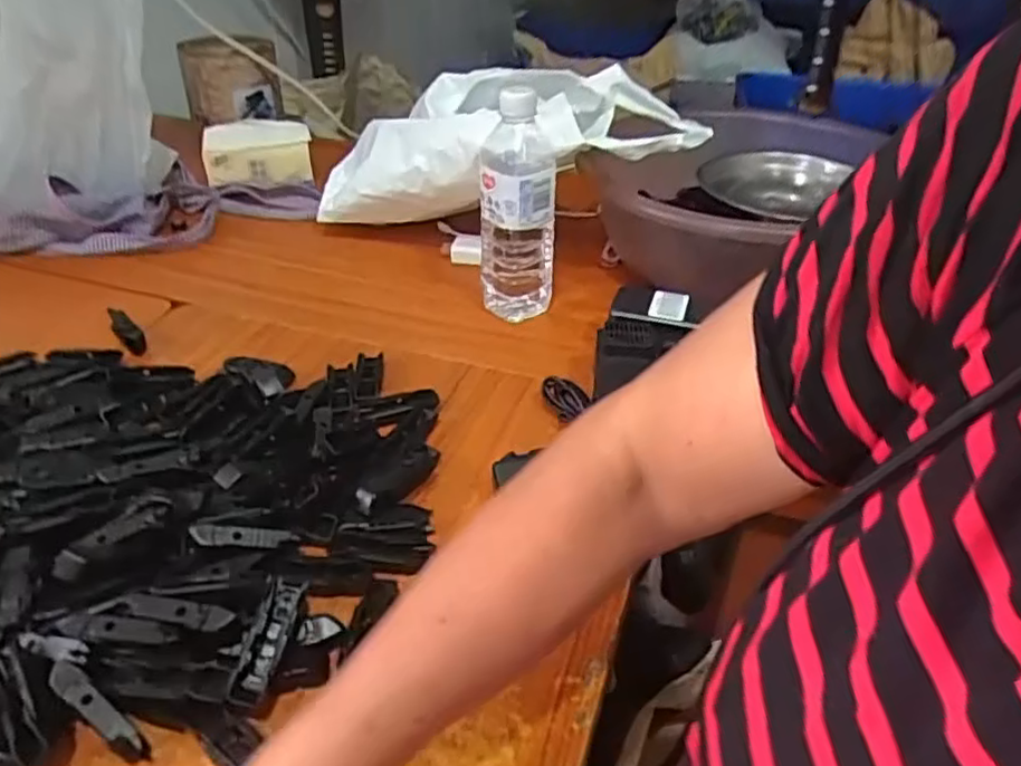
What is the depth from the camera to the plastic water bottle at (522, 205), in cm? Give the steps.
Edges: (517, 87), (517, 323)
Real size parallel to the image plane ≈ 21.8 cm
Size in the image = 323 - 87 = 236 px
Focal length ≈ 740 px
Depth = focal length * real size / size in the image = 740 * 21.8 / 236 = 68.4 cm
